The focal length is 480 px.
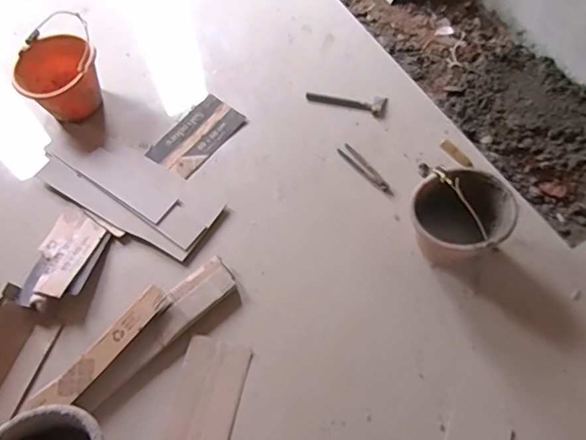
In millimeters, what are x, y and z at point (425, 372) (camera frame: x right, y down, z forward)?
(358, 414, 1302)

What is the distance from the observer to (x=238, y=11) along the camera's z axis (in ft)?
6.602

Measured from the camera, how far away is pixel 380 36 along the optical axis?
1927mm

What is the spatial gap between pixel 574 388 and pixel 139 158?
144.4 cm

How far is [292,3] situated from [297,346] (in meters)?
1.406

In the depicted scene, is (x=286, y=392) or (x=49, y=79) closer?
(x=286, y=392)

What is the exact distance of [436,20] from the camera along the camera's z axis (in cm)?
197.4

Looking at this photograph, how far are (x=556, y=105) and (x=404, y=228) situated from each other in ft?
2.637

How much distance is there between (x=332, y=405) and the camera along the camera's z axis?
1.245 metres

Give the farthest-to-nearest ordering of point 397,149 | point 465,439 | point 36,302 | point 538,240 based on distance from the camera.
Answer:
1. point 397,149
2. point 538,240
3. point 36,302
4. point 465,439

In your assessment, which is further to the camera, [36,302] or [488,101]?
[488,101]

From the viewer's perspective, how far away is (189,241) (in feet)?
4.851

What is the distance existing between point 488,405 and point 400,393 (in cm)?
22.4

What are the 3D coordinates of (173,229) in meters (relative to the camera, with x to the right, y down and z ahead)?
(-0.372, 0.030, 1.493)

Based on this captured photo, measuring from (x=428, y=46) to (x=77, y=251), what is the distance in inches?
59.06

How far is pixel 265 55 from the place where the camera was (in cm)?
185.7

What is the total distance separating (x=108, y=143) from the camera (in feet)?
5.339

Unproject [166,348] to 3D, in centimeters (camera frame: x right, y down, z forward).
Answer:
(-34.4, 35.0, 131.0)

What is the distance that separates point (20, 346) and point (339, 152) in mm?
1123

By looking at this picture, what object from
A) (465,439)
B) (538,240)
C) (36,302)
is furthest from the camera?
(538,240)

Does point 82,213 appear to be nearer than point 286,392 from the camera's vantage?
No

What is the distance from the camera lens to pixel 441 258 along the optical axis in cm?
139.9

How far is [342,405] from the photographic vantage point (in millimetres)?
1250
